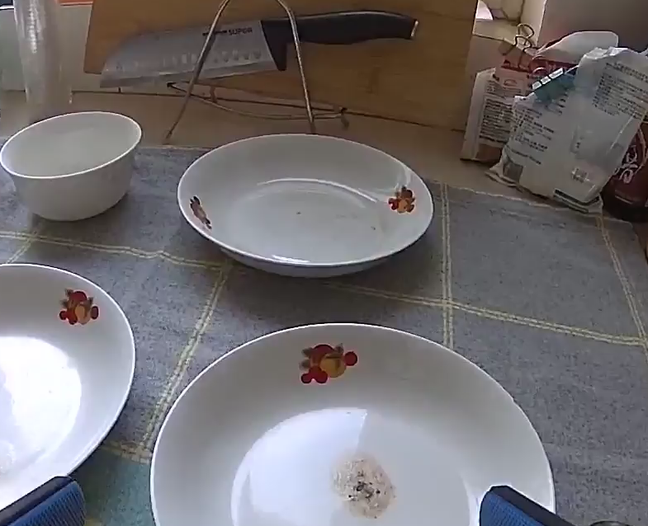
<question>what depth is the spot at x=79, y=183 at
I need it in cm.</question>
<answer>40.0cm</answer>
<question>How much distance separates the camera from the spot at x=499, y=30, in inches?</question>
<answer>23.5in</answer>
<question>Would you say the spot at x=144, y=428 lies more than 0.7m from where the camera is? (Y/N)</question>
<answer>N</answer>
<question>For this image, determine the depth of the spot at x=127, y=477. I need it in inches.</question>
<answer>10.8in</answer>
